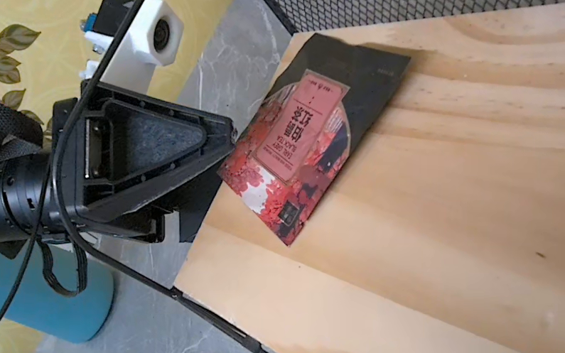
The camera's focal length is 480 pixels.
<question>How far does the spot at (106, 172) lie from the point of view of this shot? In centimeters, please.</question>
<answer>It's 23.5 cm away.</answer>
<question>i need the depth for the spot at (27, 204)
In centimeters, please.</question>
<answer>Approximately 23.9 cm.</answer>
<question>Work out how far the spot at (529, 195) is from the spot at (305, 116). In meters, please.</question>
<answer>Approximately 0.108 m.</answer>
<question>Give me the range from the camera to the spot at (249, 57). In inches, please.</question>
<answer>It's roughly 24.6 in from the lens.</answer>
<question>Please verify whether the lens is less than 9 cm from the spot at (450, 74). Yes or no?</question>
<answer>no</answer>
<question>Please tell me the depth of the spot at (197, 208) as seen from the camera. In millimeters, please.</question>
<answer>Depth: 263 mm.</answer>
